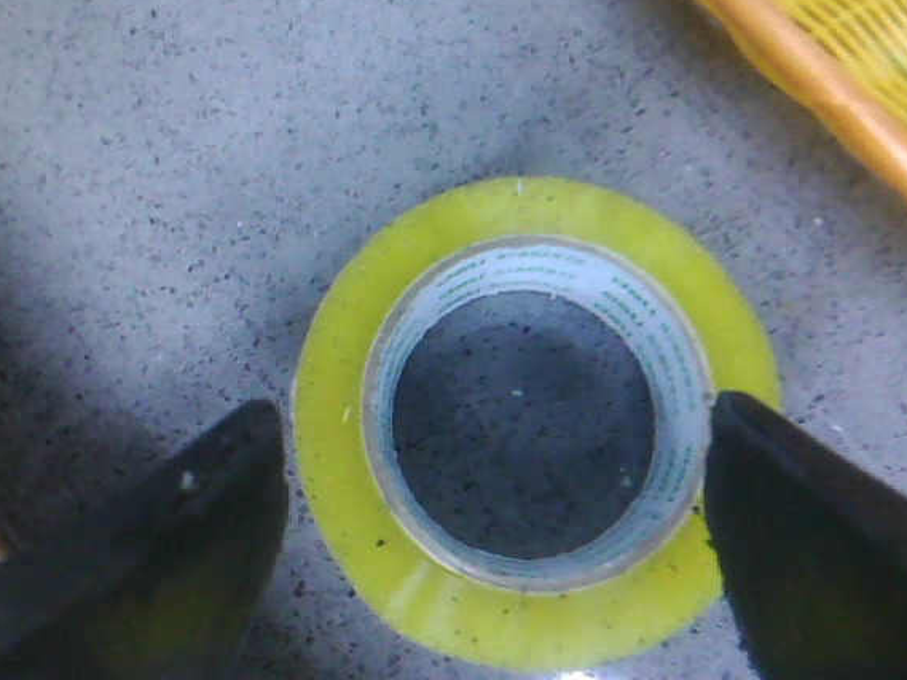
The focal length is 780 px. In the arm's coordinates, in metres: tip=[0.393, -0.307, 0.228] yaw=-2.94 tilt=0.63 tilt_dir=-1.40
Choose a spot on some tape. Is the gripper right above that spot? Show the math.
Tape: at (585, 607)
Going straight down, the gripper lands at: (471, 485)
Gap right in the picture ~ 0.023 m
Gap up in the picture ~ -0.023 m
Picture right, in the arm's axes = (cos(yaw), sin(yaw)) = (cos(-2.94), sin(-2.94)) = (-0.980, -0.200)
Picture up, in the arm's axes = (-sin(yaw), cos(yaw)) = (0.200, -0.980)
Move = gap right * picture right + gap up * picture up = 0.023 * (-0.980, -0.200) + (-0.023) * (0.200, -0.980) = (-0.027, 0.018) m
Target = tip + move = (0.393, -0.307) + (-0.027, 0.018) = (0.366, -0.289) m
Length of the move = sqrt((-0.027)**2 + 0.018**2) = 0.032 m
Lined up (within 0.02 m)? 0.032 >= 0.02, so no
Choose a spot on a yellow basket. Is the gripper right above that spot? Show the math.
Yellow basket: at (869, 15)
Going straight down, the gripper lands at: (471, 485)
Gap right in the picture ~ 0.098 m
Gap up in the picture ~ 0.121 m
Picture right, in the arm's axes = (cos(yaw), sin(yaw)) = (cos(-2.94), sin(-2.94)) = (-0.980, -0.200)
Picture up, in the arm's axes = (-sin(yaw), cos(yaw)) = (0.200, -0.980)
Move = gap right * picture right + gap up * picture up = 0.098 * (-0.980, -0.200) + 0.121 * (0.200, -0.980) = (-0.072, -0.138) m
Target = tip + move = (0.393, -0.307) + (-0.072, -0.138) = (0.321, -0.445) m
Length of the move = sqrt((-0.072)**2 + (-0.138)**2) = 0.156 m
Lined up (within 0.02 m)? 0.156 >= 0.02, so no
